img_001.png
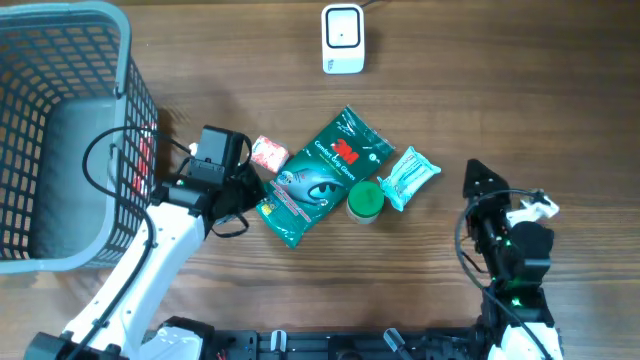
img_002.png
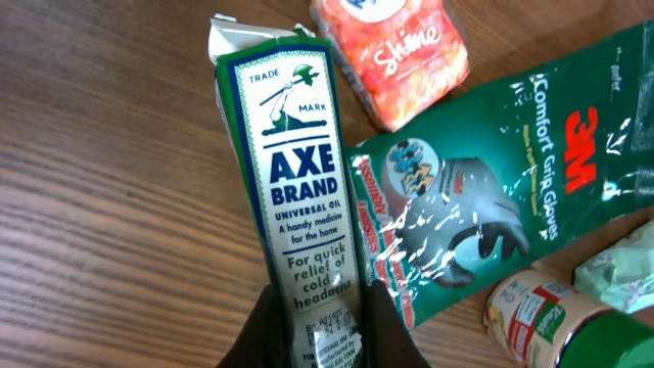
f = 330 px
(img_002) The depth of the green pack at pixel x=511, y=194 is 0.21 metres.
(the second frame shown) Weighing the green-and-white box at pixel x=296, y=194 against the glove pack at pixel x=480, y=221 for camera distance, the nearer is the green-and-white box.
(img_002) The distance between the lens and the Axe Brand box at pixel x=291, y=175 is 0.07 metres.
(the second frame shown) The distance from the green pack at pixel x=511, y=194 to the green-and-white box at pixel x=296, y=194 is 0.18 metres.
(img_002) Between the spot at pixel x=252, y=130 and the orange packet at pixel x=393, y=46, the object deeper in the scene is the orange packet at pixel x=393, y=46.
